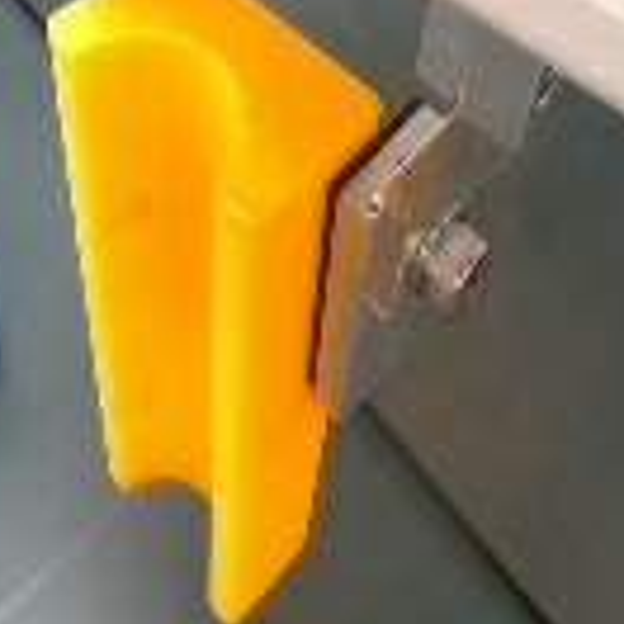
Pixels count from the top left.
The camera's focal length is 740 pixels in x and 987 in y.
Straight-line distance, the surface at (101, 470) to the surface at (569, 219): 17.8cm.
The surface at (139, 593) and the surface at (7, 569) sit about 4.9cm from each other.
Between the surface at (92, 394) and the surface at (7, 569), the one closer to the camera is the surface at (7, 569).
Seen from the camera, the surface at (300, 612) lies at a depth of 25.5cm.
